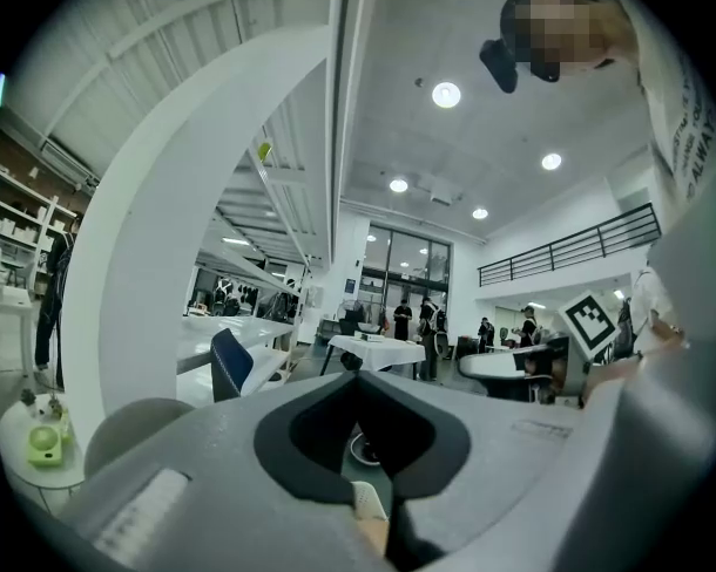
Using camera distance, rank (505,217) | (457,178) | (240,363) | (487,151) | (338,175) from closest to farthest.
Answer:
(240,363) < (338,175) < (487,151) < (457,178) < (505,217)

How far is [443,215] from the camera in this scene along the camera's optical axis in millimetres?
6054

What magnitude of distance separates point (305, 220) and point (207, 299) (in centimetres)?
421.0

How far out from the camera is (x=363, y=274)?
593.3 centimetres

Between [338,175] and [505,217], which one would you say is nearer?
[338,175]

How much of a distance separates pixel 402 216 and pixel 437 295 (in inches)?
127.18

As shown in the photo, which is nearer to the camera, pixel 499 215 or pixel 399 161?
pixel 399 161

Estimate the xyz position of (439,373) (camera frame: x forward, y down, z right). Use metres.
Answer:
(3.469, 1.930, 1.790)

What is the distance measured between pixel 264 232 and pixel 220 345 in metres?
1.219

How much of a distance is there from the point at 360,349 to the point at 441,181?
18.010 ft

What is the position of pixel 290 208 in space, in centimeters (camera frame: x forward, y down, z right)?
(284.3, -136.8, -118.2)

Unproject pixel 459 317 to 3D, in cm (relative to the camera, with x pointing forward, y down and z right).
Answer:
(591.4, 114.6, 370.9)

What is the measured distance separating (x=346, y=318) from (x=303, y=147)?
2127 mm

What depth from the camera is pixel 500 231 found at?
225.32 inches

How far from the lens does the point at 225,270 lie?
1197mm

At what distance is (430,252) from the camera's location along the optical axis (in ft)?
21.425

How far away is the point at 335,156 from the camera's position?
1.721m

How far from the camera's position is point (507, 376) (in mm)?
133

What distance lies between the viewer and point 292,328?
204.7 centimetres

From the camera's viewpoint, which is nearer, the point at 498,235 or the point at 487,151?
the point at 487,151

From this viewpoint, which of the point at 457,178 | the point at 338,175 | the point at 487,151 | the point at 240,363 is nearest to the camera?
the point at 240,363

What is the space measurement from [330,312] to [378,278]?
2008mm

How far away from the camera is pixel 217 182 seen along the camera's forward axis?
34.6 centimetres
